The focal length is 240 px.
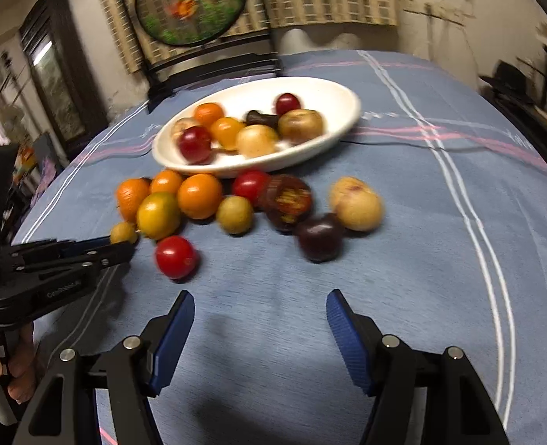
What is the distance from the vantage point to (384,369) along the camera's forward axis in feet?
0.20

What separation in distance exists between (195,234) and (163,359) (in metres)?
0.13

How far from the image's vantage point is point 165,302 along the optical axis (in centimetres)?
15.0

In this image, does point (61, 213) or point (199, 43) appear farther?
point (199, 43)

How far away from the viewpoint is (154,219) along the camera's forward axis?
173 mm

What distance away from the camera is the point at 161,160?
223 mm

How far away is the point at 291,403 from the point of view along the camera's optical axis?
0.313 feet

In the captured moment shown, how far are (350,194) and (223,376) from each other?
13.2 cm

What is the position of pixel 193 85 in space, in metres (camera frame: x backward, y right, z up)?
(-0.570, -0.221, 0.389)

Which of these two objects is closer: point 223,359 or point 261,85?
point 223,359

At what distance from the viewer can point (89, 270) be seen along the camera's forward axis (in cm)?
11.2

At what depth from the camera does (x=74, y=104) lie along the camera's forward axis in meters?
1.03

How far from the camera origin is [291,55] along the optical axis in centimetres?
59.3

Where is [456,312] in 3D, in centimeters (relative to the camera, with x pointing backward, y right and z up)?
(-10.5, 11.0, -5.2)

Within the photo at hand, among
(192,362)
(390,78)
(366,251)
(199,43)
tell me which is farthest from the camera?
(199,43)

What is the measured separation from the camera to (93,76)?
107.6cm

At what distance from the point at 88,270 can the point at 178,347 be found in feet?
0.27

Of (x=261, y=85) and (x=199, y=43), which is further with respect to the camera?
(x=199, y=43)

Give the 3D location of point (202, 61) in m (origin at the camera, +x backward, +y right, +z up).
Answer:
(-1.036, -0.367, 0.872)

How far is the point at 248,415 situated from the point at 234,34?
1177mm

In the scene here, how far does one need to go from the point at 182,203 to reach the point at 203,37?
20.14 inches

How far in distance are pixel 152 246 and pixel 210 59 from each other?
123.9 centimetres

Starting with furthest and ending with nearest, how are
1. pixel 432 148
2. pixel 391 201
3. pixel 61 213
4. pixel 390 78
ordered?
pixel 390 78, pixel 61 213, pixel 432 148, pixel 391 201
